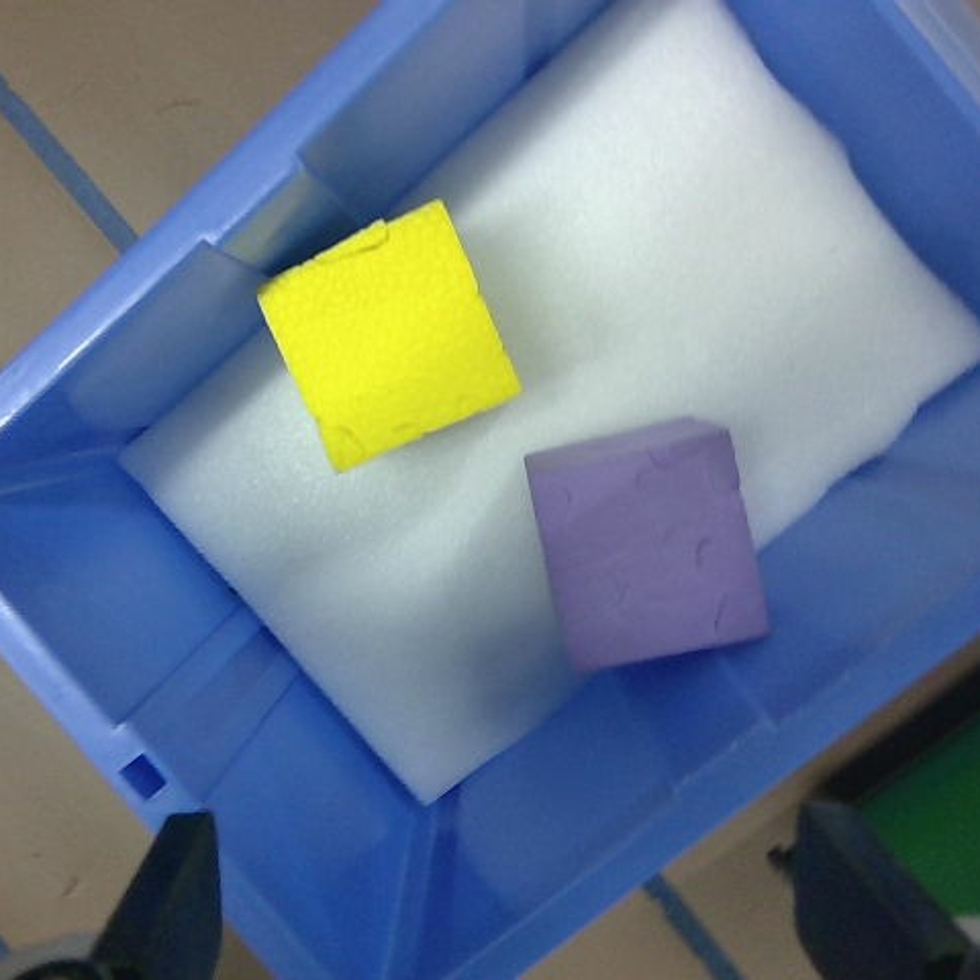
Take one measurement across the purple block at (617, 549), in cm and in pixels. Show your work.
True size ≈ 5.8 cm
Edge pixels: (548, 564), (746, 522)
Apparent size = √((746 − 548)² + (564 − 522)²) = 202 px
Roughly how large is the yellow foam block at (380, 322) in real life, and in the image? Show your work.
True size ≈ 5.9 cm
Edge pixels: (345, 240), (428, 431)
Apparent size = √((428 − 345)² + (431 − 240)²) = 208 px
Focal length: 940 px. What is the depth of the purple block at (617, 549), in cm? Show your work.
Depth = focal length × true size / apparent size = 940 × 5.8 / 202 = 27.0 cm
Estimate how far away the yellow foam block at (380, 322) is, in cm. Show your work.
Depth = focal length × true size / apparent size = 940 × 5.9 / 208 = 26.7 cm
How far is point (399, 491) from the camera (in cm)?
33.6
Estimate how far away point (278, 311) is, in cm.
27.2
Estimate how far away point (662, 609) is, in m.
0.28
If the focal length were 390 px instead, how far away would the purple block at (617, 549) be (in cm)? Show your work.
Depth = focal length × true size / apparent size = 390 × 5.8 / 202 = 11.2 cm
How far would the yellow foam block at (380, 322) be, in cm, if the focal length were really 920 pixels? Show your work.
Depth = focal length × true size / apparent size = 920 × 5.9 / 208 = 26.1 cm
